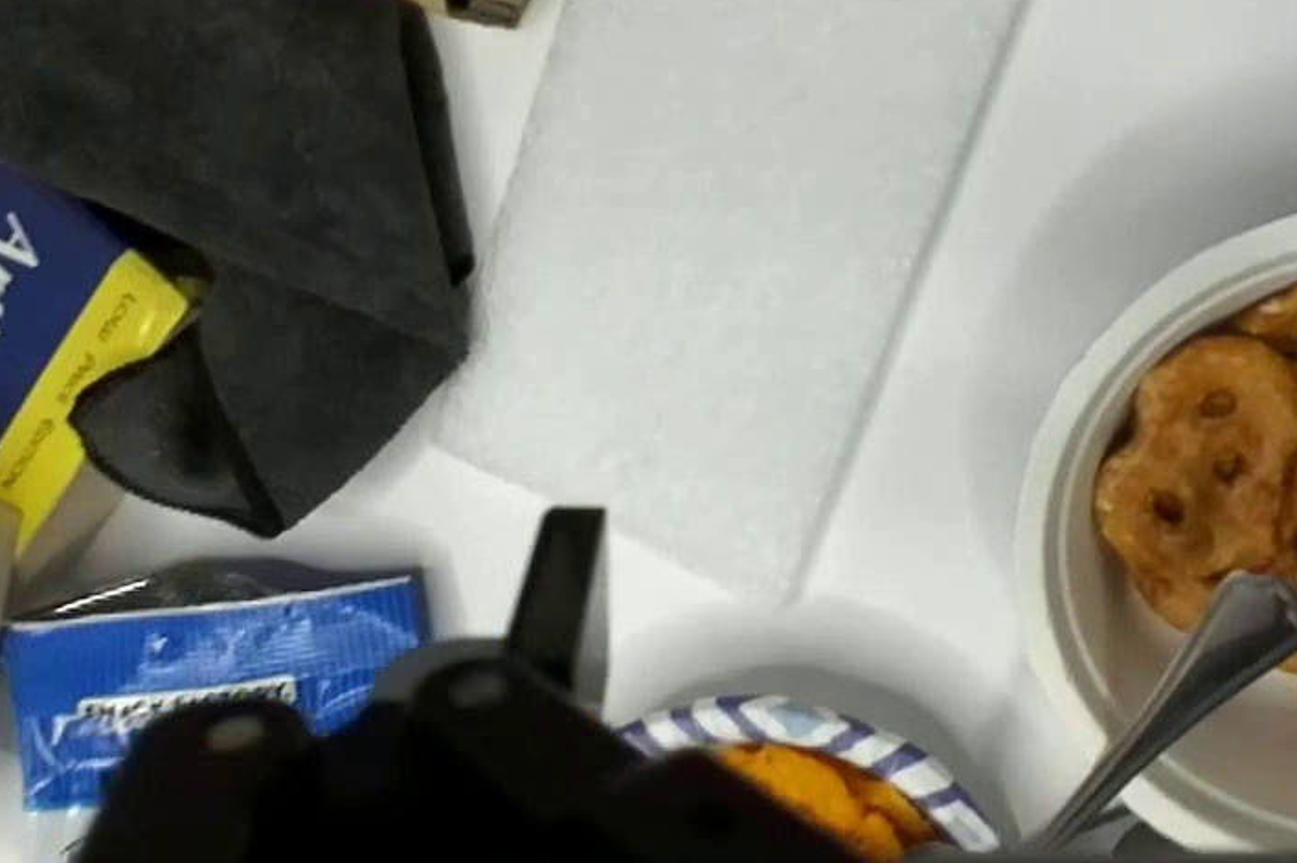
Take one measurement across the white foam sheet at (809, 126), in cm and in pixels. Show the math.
True span ≈ 11.5 cm
Edge pixels: (557, 28), (953, 182)
Span in the image = √((953 - 557)² + (182 - 28)²) = 425 px
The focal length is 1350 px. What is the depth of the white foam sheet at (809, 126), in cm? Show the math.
Depth = focal length · true span / span in the image = 1350 · 11.5 / 425 = 36.5 cm
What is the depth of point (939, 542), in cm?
37.2
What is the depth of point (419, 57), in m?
0.381
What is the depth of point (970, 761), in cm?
38.0
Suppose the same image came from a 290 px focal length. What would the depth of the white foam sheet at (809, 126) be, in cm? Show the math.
Depth = focal length · true span / span in the image = 290 · 11.5 / 425 = 7.8 cm
